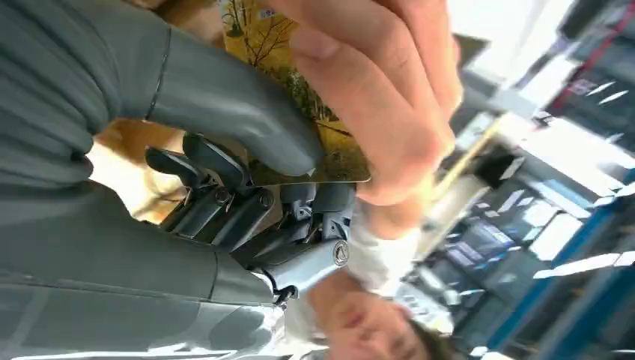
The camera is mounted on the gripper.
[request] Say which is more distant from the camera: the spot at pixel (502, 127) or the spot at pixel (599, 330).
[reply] the spot at pixel (599, 330)
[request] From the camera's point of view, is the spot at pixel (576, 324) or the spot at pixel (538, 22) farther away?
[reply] the spot at pixel (576, 324)
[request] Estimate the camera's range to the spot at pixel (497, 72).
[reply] 0.61 m
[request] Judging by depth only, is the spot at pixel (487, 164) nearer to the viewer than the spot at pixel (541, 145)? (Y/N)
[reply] Y
